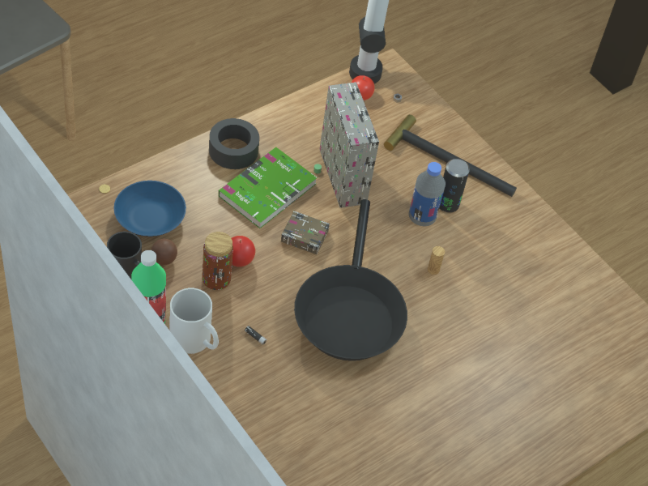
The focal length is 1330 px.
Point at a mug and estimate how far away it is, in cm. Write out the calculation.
Location: (192, 311)
Endpoints: (186, 288), (197, 351)
Apparent size = √((197 − 186)² + (351 − 288)²) = 64 px
Physical size ≈ 13.3 cm
Depth = focal length × physical size / apparent size = 1330 × 13.3 / 64 = 276.4 cm
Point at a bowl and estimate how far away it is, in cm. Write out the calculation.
Location: (150, 208)
Endpoints: (113, 208), (185, 208)
Apparent size = 185 − 113 = 72 px
Physical size ≈ 15.8 cm
Depth = focal length × physical size / apparent size = 1330 × 15.8 / 72 = 291.9 cm
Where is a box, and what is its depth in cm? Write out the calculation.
Location: (348, 144)
Endpoints: (328, 86), (367, 198)
Apparent size = √((367 − 328)² + (198 − 86)²) = 119 px
Physical size ≈ 26.7 cm
Depth = focal length × physical size / apparent size = 1330 × 26.7 / 119 = 298.4 cm
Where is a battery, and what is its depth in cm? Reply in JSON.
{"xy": [255, 334], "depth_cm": 277.3}
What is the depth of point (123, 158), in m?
4.160
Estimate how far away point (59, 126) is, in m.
4.214
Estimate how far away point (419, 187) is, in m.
2.930
